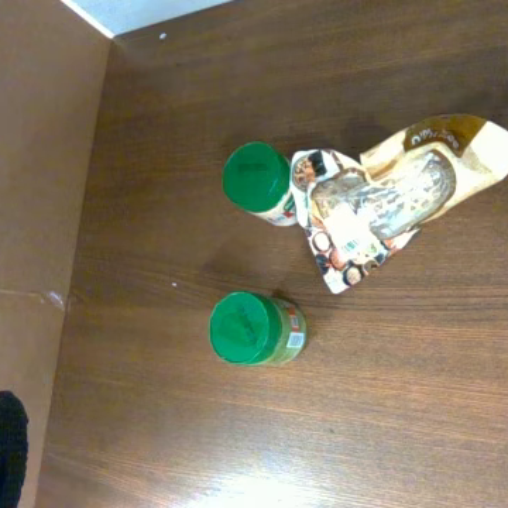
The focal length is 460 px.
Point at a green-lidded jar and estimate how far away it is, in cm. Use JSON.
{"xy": [257, 323], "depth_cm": 41.0}
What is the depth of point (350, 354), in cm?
45.6
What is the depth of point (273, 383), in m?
0.486
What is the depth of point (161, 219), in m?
0.598
